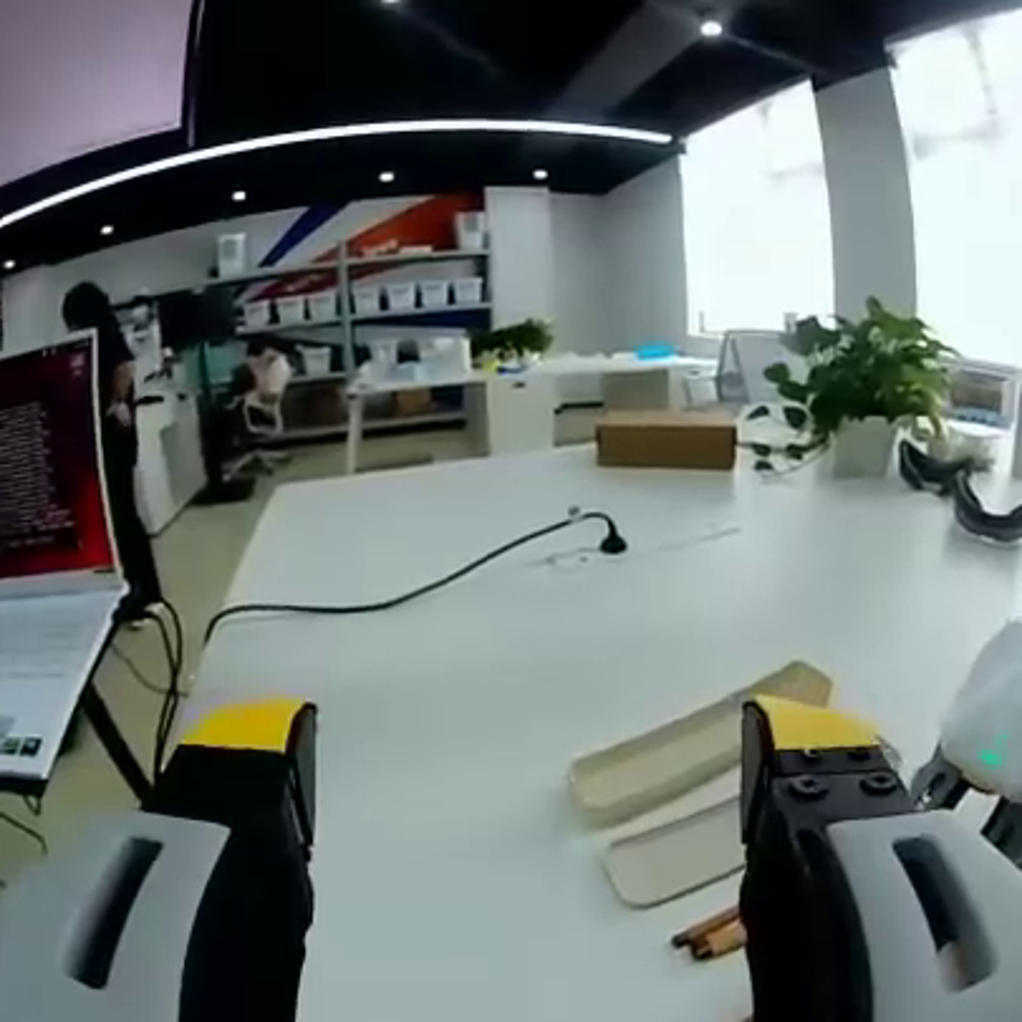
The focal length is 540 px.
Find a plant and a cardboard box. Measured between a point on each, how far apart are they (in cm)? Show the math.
Plant: at (874, 367), depth: about 95.3 cm
Cardboard box: at (632, 437), depth: about 112.7 cm
Gap across the image: about 52.0 cm
Depth gap = 112.7 - 95.3 = 17.4 cm
Distance = sqrt(gap across the image^2 + depth gap^2) = sqrt(52.0^2 + 17.4^2) = 54.8 cm
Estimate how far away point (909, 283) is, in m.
2.48
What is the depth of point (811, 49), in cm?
242.1
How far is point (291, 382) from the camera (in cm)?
536.8
